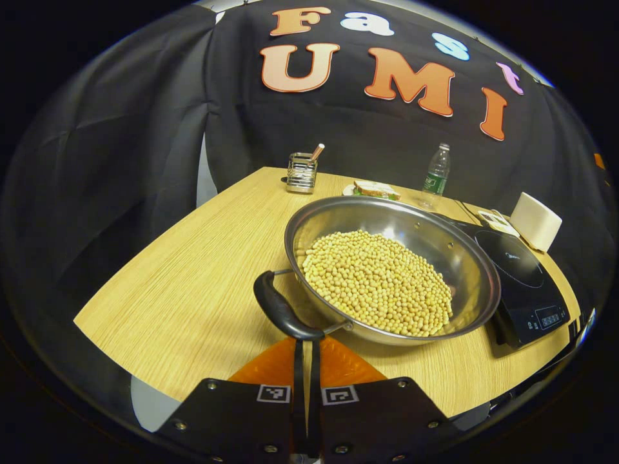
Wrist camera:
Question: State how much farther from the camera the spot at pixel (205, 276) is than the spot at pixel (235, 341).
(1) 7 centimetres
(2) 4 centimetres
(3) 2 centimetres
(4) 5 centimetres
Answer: (1) 7 centimetres

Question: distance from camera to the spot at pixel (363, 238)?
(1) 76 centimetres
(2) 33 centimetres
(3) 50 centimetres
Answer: (2) 33 centimetres

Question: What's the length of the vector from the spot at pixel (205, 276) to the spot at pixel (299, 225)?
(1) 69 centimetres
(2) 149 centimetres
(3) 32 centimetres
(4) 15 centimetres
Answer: (4) 15 centimetres

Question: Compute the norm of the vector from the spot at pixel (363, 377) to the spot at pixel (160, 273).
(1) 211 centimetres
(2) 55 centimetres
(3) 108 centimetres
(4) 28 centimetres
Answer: (4) 28 centimetres

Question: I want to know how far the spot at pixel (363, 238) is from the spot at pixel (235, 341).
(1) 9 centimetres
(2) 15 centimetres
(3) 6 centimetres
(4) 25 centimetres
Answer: (4) 25 centimetres

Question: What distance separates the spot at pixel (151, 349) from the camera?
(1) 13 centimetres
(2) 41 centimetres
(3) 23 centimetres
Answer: (1) 13 centimetres

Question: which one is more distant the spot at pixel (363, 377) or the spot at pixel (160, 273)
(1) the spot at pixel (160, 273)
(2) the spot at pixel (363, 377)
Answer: (1) the spot at pixel (160, 273)

